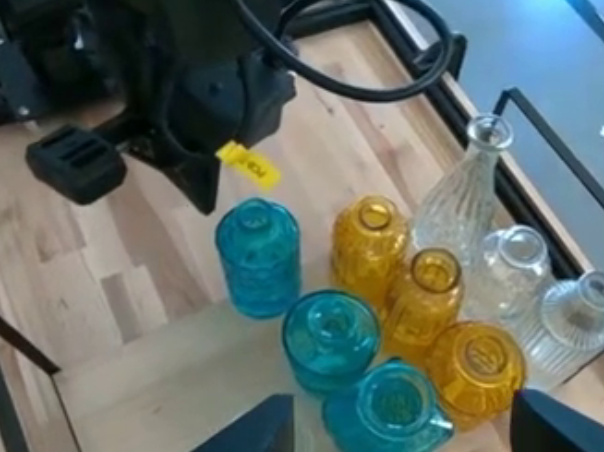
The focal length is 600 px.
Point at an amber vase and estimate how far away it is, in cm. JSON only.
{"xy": [423, 296], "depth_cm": 41.7}
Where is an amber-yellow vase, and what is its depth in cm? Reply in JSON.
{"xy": [473, 364], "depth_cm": 40.5}
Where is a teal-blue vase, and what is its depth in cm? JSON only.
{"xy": [386, 425], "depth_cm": 35.3}
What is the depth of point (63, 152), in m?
0.330
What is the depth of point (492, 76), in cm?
190.4
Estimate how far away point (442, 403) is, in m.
0.424
